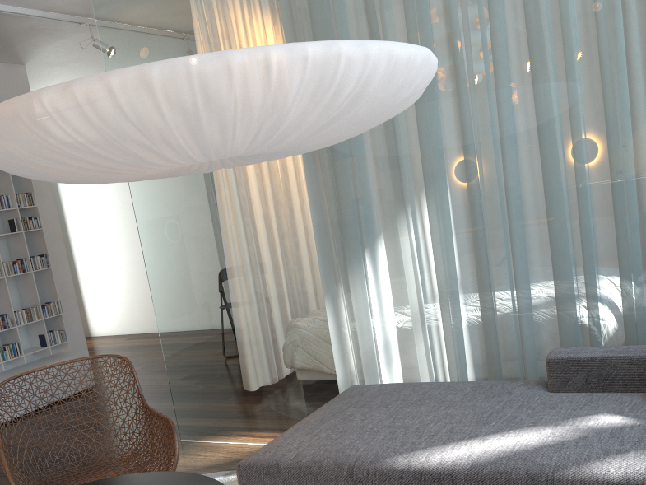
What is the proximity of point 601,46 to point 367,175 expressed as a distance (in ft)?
3.56

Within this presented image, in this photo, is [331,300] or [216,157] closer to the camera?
[216,157]

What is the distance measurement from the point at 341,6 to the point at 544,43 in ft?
2.99

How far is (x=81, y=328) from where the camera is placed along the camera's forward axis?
648 centimetres

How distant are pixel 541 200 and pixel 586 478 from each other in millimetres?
1360

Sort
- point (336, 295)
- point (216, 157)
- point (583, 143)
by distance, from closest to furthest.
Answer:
point (216, 157) → point (583, 143) → point (336, 295)

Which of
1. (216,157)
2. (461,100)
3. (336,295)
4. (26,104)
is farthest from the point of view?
(336,295)

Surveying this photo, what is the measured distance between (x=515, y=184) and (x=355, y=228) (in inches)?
30.3

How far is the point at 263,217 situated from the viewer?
3.72 m

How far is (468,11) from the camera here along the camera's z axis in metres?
3.11

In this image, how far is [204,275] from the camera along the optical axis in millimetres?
3955

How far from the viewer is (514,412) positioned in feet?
8.31

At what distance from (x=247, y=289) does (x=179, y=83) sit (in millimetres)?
2249

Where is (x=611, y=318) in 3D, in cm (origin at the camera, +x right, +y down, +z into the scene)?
(117, 31, 299)

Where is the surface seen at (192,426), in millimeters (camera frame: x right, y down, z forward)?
(-768, 1073, 4159)

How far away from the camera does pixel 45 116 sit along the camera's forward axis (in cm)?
174

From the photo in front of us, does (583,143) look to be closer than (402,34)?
Yes

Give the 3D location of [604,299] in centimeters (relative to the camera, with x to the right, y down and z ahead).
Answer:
(114, 23, 299)

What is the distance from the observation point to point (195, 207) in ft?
12.9

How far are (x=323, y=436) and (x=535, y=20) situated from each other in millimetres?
1808

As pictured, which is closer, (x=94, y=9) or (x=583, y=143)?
(x=583, y=143)

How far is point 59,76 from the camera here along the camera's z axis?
701 cm

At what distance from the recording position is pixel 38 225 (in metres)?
5.97
